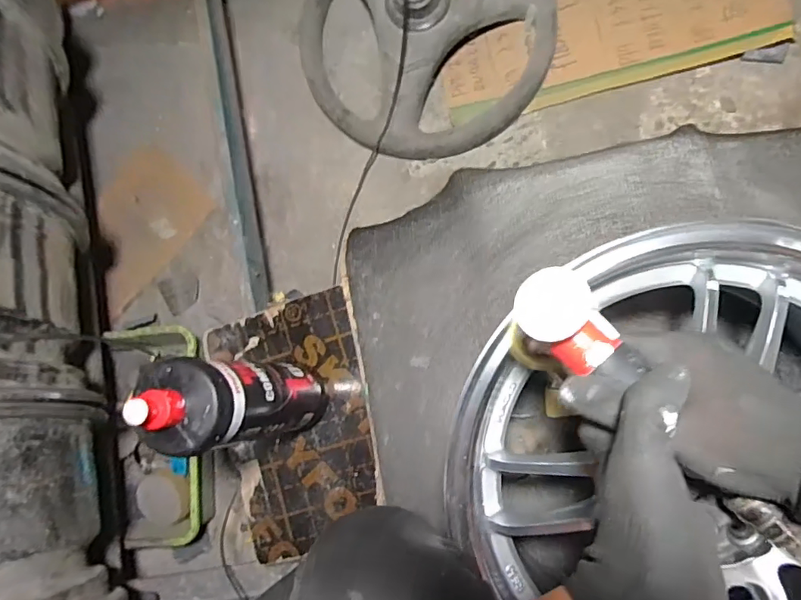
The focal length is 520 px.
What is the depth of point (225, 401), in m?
0.480
